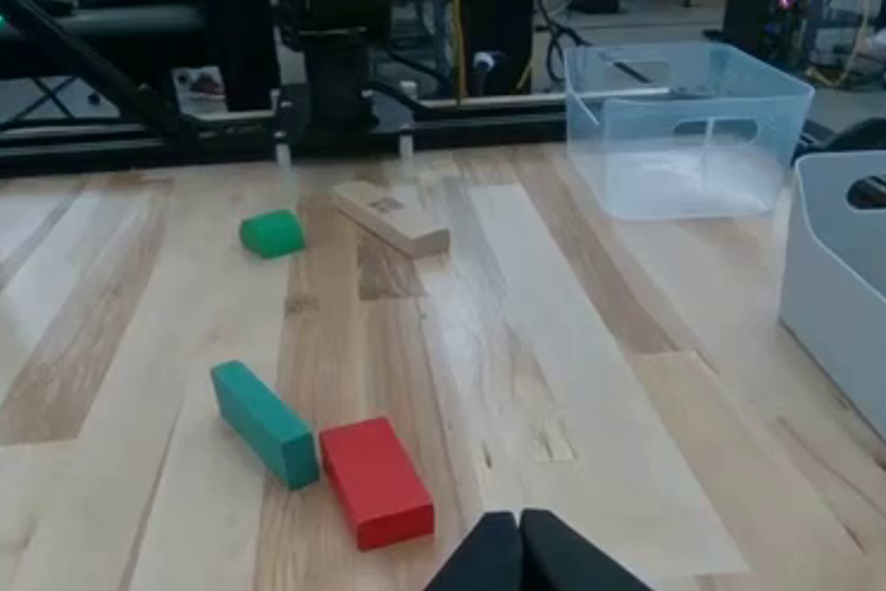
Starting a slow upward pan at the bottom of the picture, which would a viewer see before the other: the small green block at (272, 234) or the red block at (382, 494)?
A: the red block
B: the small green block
A
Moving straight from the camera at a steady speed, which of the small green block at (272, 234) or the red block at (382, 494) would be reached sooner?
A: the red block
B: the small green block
A
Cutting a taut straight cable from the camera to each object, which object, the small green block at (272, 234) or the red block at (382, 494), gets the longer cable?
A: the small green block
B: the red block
A
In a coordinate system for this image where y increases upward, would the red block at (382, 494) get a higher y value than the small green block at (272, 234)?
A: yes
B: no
B
